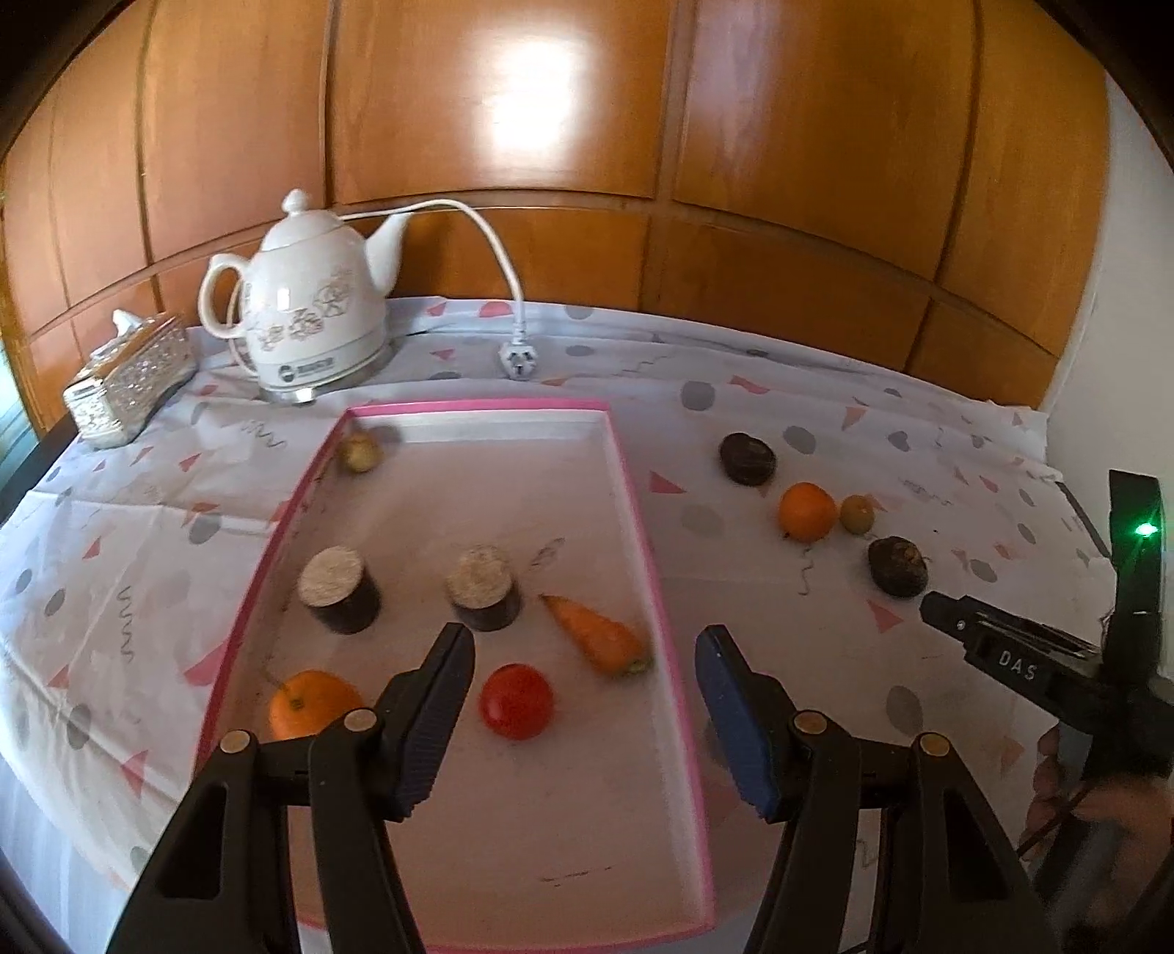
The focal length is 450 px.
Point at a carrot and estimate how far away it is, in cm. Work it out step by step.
Position in the image: (599, 635)
Endpoints: (583, 657), (603, 615)
Span in pixels = sqrt((603 - 583)^2 + (657 - 615)^2) = 47 px
Real span: about 2.0 cm
Distance = focal length * real span / span in pixels = 450 * 2.0 / 47 = 19.1 cm
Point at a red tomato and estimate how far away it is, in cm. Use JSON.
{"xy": [516, 701], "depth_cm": 15.2}
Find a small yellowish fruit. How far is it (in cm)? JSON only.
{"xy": [360, 452], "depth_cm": 26.1}
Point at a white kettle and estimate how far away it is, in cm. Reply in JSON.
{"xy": [316, 309], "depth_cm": 30.5}
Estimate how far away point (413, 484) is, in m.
0.268
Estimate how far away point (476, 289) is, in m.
0.462
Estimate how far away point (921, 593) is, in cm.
24.0
